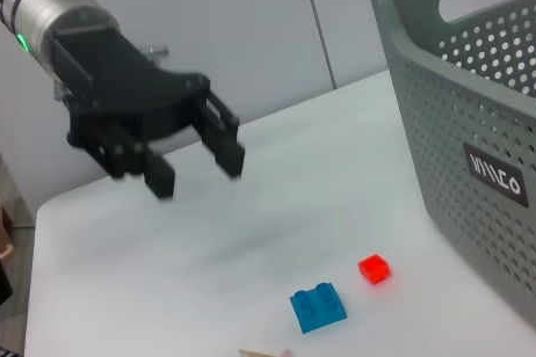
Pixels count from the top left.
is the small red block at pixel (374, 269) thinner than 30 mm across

Yes

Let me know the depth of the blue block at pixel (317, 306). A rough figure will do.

477 mm

